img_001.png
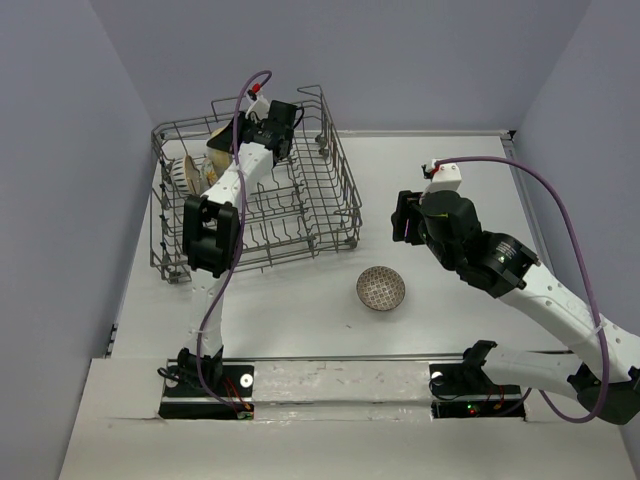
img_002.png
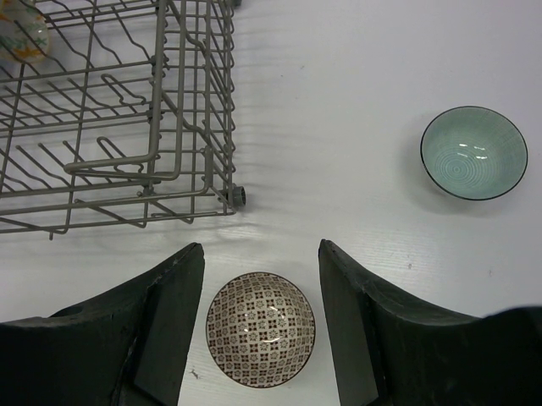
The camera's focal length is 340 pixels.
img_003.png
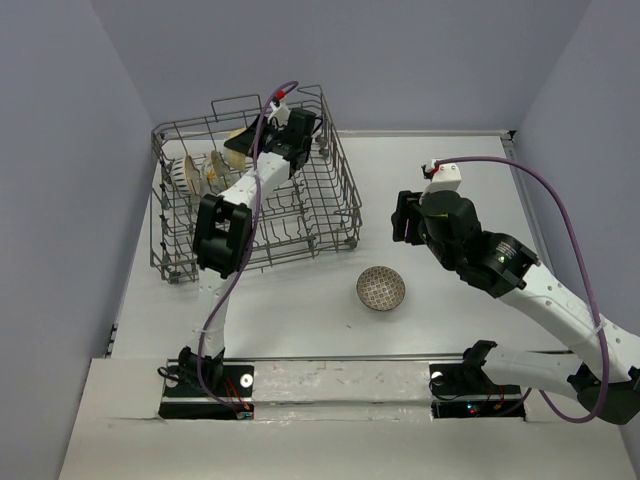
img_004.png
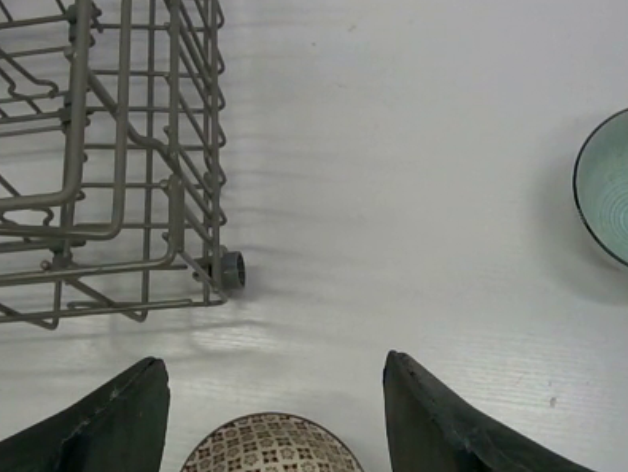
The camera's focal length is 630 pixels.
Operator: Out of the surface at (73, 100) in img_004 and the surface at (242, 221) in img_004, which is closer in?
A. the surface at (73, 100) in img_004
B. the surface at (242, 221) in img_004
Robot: A.
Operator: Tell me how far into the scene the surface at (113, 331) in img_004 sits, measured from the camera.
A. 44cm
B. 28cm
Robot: A.
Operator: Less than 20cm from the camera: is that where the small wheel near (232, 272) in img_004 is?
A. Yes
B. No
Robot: B.
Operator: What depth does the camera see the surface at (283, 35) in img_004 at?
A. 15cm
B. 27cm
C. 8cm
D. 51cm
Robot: D.
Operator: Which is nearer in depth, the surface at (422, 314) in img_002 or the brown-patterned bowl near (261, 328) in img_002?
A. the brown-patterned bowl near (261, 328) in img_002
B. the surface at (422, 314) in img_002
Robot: B.
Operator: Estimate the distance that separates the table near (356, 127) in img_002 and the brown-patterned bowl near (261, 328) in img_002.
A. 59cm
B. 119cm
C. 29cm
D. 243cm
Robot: C.
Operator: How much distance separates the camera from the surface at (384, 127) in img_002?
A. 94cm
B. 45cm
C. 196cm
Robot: B.
